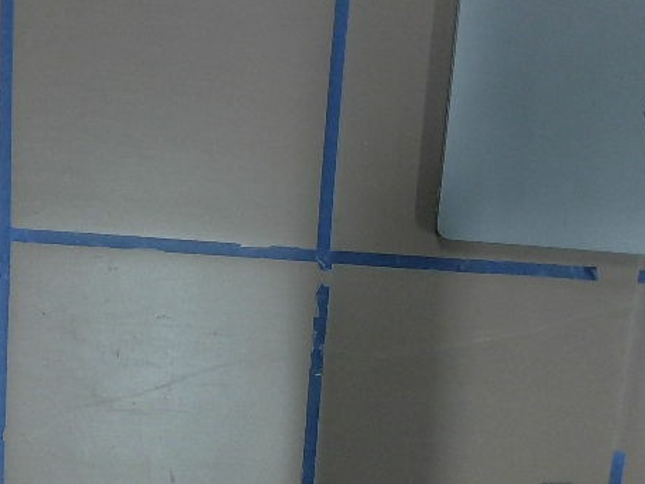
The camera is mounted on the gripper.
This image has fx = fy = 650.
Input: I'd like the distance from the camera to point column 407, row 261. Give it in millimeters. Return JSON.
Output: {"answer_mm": 498}
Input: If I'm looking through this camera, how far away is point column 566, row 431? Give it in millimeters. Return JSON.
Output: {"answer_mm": 516}
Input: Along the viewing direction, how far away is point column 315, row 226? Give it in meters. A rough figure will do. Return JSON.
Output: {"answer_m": 0.49}
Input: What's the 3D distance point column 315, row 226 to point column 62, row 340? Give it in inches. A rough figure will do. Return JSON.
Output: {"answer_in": 8}
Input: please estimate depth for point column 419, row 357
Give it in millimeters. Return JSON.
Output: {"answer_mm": 505}
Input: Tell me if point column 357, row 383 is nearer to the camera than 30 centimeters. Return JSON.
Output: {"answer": false}
